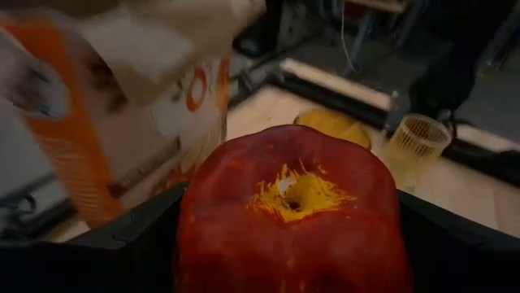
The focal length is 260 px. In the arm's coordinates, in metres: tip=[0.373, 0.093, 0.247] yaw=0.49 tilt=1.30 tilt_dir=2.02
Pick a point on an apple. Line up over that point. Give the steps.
Apple: pixel (289, 225)
Where the gripper would land: (286, 194)
Offset right in the picture: about -0.006 m
Offset up in the picture: about -0.034 m
Picture right, in the arm's axes = (cos(yaw), sin(yaw)) = (cos(0.49), sin(0.49)) = (0.882, 0.471)
Picture up, in the arm's axes = (-sin(yaw), cos(yaw)) = (-0.471, 0.882)
Move = offset right * picture right + offset up * picture up = -0.006 * (0.882, 0.471) + (-0.034) * (-0.471, 0.882) = (0.011, -0.033) m
Target = tip + move = (0.373, 0.093) + (0.011, -0.033) = (0.384, 0.060) m
Length of the move = sqrt(0.011^2 + (-0.033)^2) = 0.035 m
Lined up before the move (within 0.02 m)? 0.035 >= 0.02, so no
